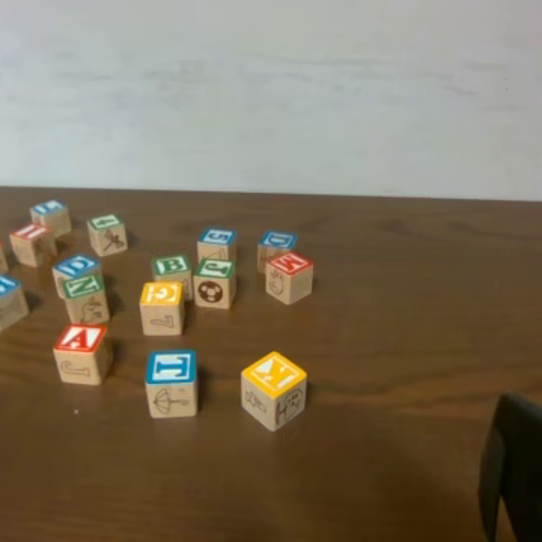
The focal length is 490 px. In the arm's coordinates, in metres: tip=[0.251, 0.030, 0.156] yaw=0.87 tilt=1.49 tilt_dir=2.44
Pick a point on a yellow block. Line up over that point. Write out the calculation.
Yellow block: at (276, 390)
Spot straight below the gripper: below the image
Error right in the image: about 0.020 m
Error up in the image: about 0.153 m
Image right, in the arm's axes = (cos(yaw), sin(yaw)) = (cos(0.87), sin(0.87)) = (0.645, 0.764)
Image up, in the arm's axes = (-sin(yaw), cos(yaw)) = (-0.764, 0.645)
Move = error right * image right + error up * image up = 0.020 * (0.645, 0.764) + 0.153 * (-0.764, 0.645) = (-0.104, 0.114) m
Target = tip + move = (0.251, 0.030) + (-0.104, 0.114) = (0.147, 0.144) m
Length of the move = sqrt((-0.104)^2 + 0.114^2) = 0.154 m
Lined up before the move (within 0.02 m)? 0.154 >= 0.02, so no
